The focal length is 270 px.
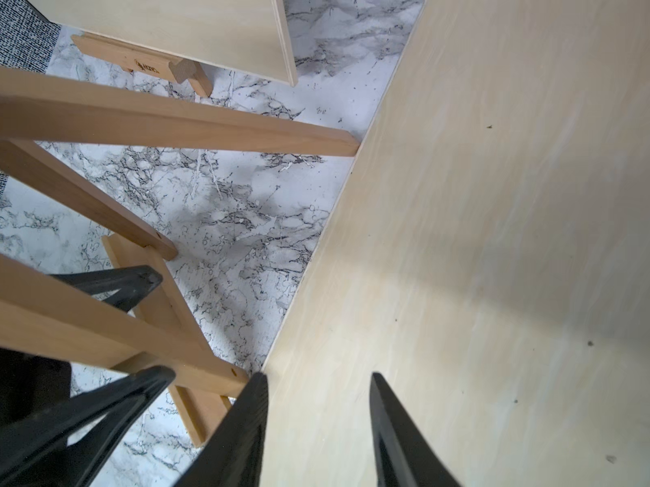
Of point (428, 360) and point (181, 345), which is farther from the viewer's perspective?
point (428, 360)

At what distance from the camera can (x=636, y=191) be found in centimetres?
17.5

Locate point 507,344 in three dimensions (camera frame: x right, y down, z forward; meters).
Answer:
(0.121, 0.062, 0.186)

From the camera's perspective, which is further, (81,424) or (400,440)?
(81,424)

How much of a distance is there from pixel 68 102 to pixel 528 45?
0.289m

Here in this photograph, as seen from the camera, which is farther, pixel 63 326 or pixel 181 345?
pixel 181 345

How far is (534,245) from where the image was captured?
188mm

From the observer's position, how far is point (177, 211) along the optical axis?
30.7cm

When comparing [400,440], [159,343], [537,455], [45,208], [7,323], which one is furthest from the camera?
[45,208]

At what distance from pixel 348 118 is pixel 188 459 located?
13.08 inches

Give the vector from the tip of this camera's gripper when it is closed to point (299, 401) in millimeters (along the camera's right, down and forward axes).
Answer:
(-19, 72, 129)

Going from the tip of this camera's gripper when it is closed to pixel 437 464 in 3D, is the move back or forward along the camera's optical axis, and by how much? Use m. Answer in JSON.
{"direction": "back", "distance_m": 0.033}

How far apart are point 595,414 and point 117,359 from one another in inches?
10.36

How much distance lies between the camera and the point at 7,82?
93 millimetres

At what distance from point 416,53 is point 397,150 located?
8.4 cm

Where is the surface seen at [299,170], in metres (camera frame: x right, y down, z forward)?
(-0.025, -0.067, 0.262)

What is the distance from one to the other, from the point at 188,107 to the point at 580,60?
26.4 cm

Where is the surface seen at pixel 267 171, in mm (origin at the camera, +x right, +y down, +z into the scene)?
(-59, -69, 274)

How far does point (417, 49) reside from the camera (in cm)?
23.7

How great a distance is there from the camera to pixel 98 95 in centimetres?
11.2

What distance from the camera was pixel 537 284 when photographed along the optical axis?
185 mm

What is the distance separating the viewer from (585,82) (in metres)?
0.192

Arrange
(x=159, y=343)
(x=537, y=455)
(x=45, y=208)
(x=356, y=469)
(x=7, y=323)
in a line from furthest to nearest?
(x=45, y=208) → (x=356, y=469) → (x=537, y=455) → (x=159, y=343) → (x=7, y=323)

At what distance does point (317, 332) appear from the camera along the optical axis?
0.227m

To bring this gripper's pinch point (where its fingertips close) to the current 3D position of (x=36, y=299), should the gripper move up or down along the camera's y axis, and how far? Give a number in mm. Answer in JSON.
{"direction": "up", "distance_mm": 30}

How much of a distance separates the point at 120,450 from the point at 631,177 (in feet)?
1.596

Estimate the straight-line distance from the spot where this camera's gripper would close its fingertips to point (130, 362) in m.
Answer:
0.100
